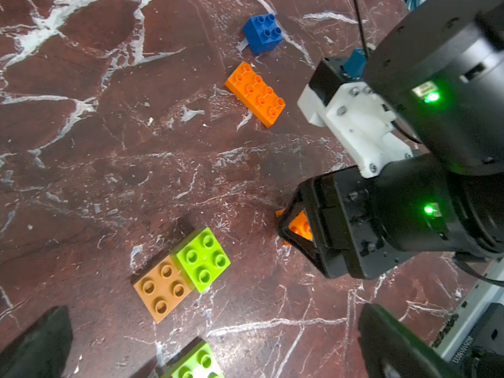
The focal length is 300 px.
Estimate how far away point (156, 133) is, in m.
0.264
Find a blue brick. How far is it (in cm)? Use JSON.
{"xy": [263, 33], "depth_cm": 31.9}
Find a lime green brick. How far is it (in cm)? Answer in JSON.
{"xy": [201, 257], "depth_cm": 22.0}
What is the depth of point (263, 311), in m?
0.259
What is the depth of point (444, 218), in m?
0.161
